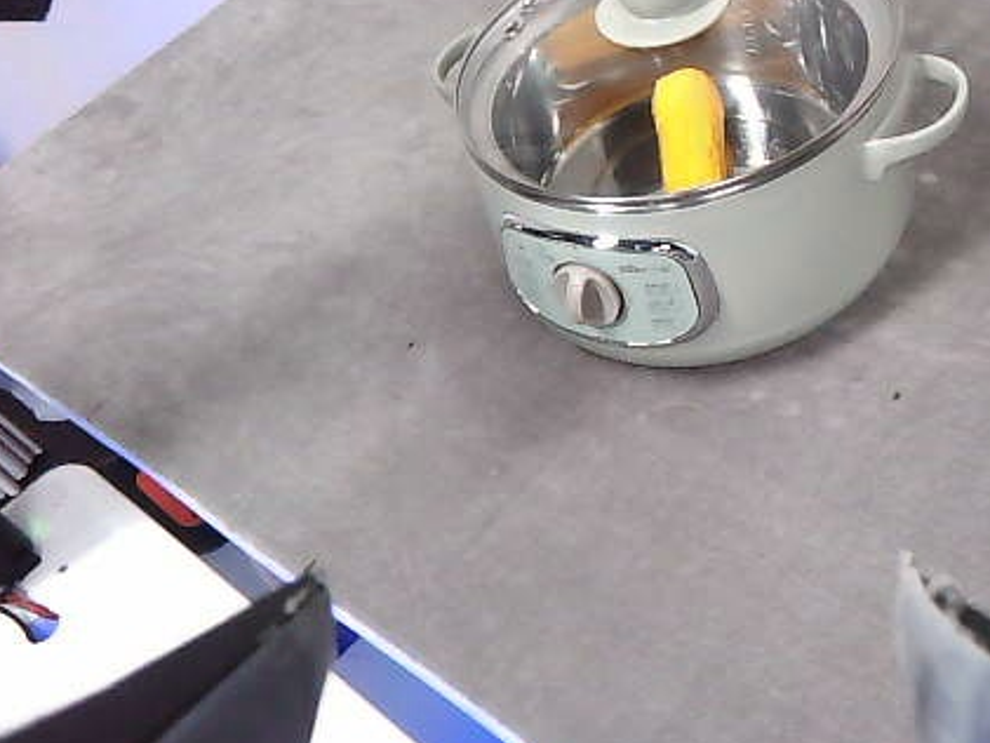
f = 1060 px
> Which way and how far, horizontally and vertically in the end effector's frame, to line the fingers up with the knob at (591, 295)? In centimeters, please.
In the gripper frame, pointing the fingers straight at the knob at (591, 295) calls for a shift of 2.0 centimeters left and 7.0 centimeters down.
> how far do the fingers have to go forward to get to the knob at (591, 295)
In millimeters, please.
The axial distance from the jaws to the knob at (591, 295) is 400 millimeters.
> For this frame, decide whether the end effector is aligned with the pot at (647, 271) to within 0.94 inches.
nope
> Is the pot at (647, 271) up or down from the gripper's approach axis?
For pointing at the pot at (647, 271), the required vertical shift in gripper coordinates is down.
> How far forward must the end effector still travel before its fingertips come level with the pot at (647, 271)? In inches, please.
Projected onto the approach axis, the distance from the fingertips to the pot at (647, 271) comes to 15.3 inches.
